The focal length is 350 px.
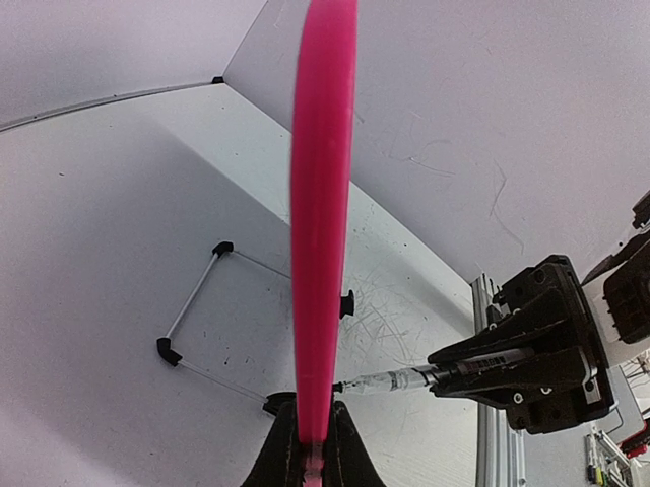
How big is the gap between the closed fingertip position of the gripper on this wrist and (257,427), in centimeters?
20.0

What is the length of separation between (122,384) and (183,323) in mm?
82

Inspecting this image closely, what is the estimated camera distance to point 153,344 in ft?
0.835

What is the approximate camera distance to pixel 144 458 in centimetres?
18.8

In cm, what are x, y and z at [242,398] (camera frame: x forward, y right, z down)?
(26.8, -6.3, 13.7)

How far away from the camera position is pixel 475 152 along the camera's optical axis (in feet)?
1.982

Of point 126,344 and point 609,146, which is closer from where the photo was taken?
point 126,344

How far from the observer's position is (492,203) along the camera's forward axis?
2.067 ft

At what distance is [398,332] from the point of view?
1.472 feet

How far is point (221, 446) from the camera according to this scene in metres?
0.227

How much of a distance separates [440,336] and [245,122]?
50.7cm

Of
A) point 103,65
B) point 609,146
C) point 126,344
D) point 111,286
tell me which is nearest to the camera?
point 126,344

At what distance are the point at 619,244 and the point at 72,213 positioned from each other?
0.936 metres

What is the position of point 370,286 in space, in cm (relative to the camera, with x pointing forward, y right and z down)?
(48.4, 7.6, 7.0)

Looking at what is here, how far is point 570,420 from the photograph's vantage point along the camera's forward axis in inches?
5.47

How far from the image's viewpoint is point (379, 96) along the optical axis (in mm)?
630

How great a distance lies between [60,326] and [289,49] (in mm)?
656

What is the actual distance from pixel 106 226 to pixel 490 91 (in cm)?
64.1

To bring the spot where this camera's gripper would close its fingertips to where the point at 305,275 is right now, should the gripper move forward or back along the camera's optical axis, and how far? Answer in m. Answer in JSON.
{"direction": "back", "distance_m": 0.048}

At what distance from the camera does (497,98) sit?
1.802 ft

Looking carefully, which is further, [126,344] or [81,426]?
[126,344]

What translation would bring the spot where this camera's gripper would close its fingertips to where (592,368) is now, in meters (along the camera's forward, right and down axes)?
(0.035, 0.141, 0.015)

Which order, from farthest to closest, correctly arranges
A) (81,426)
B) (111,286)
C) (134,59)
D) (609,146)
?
1. (609,146)
2. (134,59)
3. (111,286)
4. (81,426)

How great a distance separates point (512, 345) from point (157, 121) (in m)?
0.516

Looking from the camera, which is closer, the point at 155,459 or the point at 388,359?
the point at 155,459

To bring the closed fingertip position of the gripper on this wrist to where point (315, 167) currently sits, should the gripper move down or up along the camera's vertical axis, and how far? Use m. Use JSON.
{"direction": "up", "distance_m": 0.060}

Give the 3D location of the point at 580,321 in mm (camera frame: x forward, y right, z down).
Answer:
(144, 141, 45)
